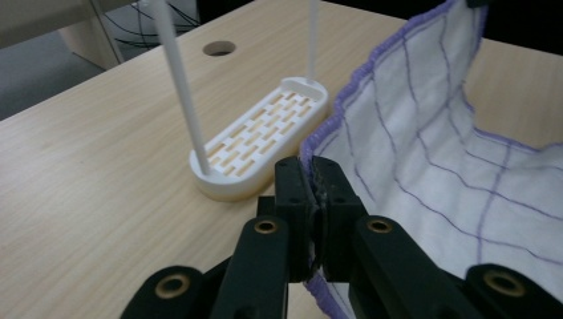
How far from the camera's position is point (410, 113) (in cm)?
21.8

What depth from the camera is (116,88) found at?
35.9 cm

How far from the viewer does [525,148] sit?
0.881 feet

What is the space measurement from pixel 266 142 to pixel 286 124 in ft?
0.108

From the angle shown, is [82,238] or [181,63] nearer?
[181,63]

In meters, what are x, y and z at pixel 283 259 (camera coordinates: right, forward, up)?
(0.000, 0.060, -0.021)

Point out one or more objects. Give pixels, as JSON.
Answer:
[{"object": "hem", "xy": [344, 105]}]

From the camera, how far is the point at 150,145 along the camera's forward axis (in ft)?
0.946

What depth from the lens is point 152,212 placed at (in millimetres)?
236

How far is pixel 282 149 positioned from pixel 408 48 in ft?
0.405

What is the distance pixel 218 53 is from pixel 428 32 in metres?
0.318

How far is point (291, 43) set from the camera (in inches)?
17.04

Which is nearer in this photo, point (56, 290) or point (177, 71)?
point (177, 71)

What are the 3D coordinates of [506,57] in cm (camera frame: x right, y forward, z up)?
(30.9, 39.3, 14.0)

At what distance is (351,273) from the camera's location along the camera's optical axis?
77 millimetres

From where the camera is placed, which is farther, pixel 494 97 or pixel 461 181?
pixel 494 97

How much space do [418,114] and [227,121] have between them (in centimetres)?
18.7

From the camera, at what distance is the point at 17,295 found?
19.2 cm
